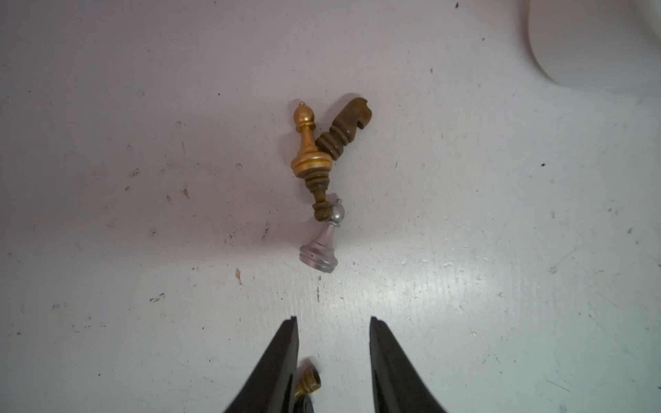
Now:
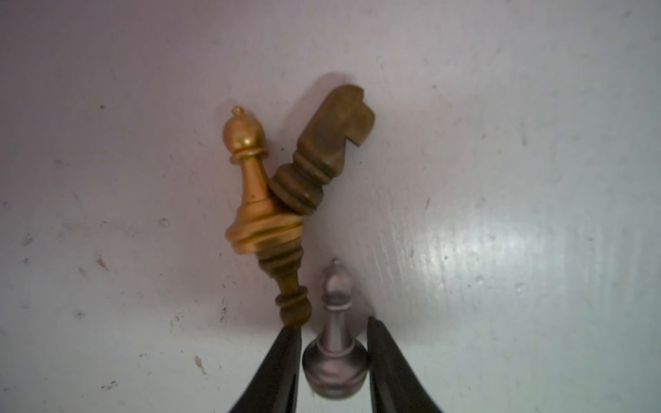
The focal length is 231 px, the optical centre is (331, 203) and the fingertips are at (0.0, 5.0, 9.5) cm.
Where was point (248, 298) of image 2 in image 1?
[284, 222]
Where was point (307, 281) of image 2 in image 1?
[329, 200]
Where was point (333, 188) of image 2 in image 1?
[347, 150]
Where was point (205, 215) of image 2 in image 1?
[267, 164]
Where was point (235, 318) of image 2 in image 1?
[273, 237]
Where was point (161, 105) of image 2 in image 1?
[256, 97]
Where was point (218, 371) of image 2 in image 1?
[251, 282]
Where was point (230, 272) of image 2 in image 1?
[276, 202]
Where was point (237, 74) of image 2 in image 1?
[302, 87]
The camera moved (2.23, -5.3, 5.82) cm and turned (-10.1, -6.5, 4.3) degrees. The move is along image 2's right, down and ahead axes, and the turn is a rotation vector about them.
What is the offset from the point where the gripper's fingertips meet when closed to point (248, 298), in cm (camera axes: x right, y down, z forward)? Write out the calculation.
In image 1: (284, 222)
Lens distortion: small
With the camera's turn undone = (284, 222) rotated by (10.1, 6.5, -4.3) degrees = (311, 184)
Disparity in y = 184 − 298 = -114 px
Pixels from centre = 184 − 203 = -19 px
Depth = (focal length × move down − pixels from centre × move ahead) ÷ disparity = (231 × (-5.3) − (-19) × 5.82) ÷ (-114) = (-1224.3 − (-110.58)) ÷ (-114) = -1113.72 ÷ (-114) = 9.8 cm
Right of the camera ≈ -3.5 cm
Down from the camera ≈ 3.8 cm
Offset = (right, down, depth) − fingertips = (-3.5, 3.8, 9.8) − (0.0, 5.0, 9.5) = (-3.5, -1.2, 0.3) cm
Between the fingers? maybe
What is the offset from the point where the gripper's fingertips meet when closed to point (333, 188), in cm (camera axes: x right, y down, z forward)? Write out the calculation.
In image 1: (347, 150)
Lens distortion: small
With the camera's turn undone = (347, 150) rotated by (10.1, 6.5, -4.3) degrees = (370, 102)
Disparity in y = 102 − 188 = -86 px
Pixels from centre = 102 − 203 = -101 px
Depth = (focal length × move down − pixels from centre × move ahead) ÷ disparity = (231 × (-5.3) − (-101) × 5.82) ÷ (-86) = (-1224.3 − (-587.82)) ÷ (-86) = -636.48 ÷ (-86) = 7.4 cm
Right of the camera = (x − centre x) × depth ÷ focal length = (333 − 331) × 7.4 ÷ 231 = 0.1 cm
Down from the camera = (y − centre y) × depth ÷ focal length = (188 − 203) × 7.4 ÷ 231 = -0.5 cm
Offset = (right, down, depth) − fingertips = (0.1, -0.5, 7.4) − (0.0, 5.0, 9.5) = (0.1, -5.5, -2.1) cm
Between the fingers? no
